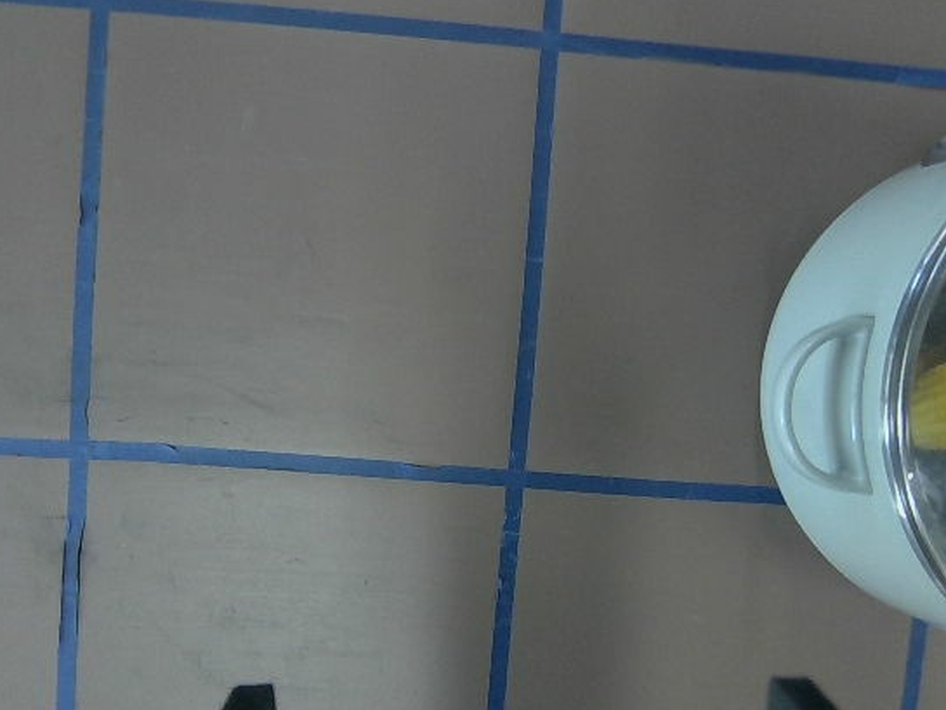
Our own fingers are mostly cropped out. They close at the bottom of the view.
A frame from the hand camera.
Aligning the TCP with the pot seen at 832,459 requires a shift to the right.
Along where the gripper points, the separation between its tips and the pot seen at 832,459 is 0.185 metres.
In gripper coordinates, the vertical delta from the gripper's pointing axis to the pot seen at 832,459 is 0.017 metres up.
